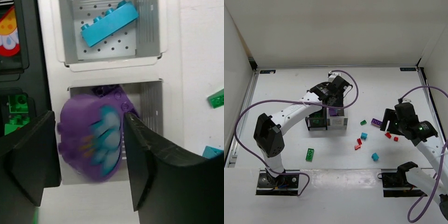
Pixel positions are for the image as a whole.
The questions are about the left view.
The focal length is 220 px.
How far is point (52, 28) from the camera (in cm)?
16.8
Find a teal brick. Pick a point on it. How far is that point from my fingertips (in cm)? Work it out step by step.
Where the fingertips would meet: at (88, 116), depth: about 14.9 cm
Teal brick: at (109, 23), depth: about 23.8 cm
Ahead = object depth - fingertip depth = 23.8 - 14.9 = 8.9 cm
Right of the fingertips: about 2.0 cm
Down from the fingertips: about -9.1 cm
Total distance = sqrt(ahead^2 + right^2 + down^2) = sqrt(8.9^2 + 2.0^2 + (-9.1)^2) = 12.9 cm
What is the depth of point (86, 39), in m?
0.241
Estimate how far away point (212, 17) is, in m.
0.288
